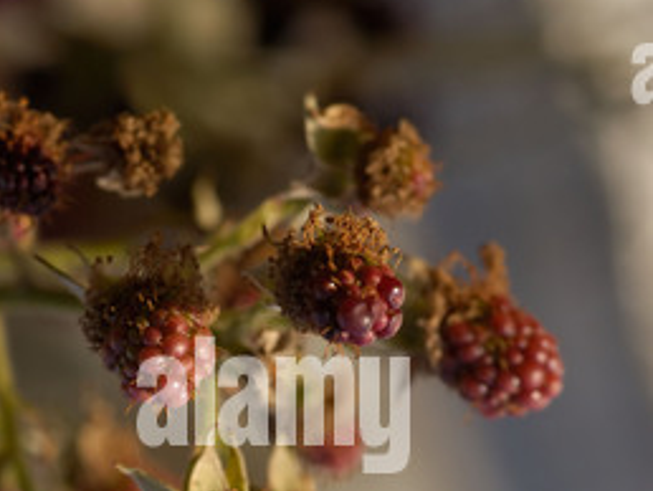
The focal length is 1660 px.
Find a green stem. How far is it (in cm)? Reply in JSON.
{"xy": [8, 406], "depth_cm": 20.0}
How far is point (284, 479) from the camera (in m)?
0.18
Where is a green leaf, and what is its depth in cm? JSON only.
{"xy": [335, 135], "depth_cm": 18.1}
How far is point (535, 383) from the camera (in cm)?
17.4
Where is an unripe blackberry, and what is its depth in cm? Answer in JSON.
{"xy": [153, 322], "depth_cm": 15.5}
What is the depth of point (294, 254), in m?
0.16
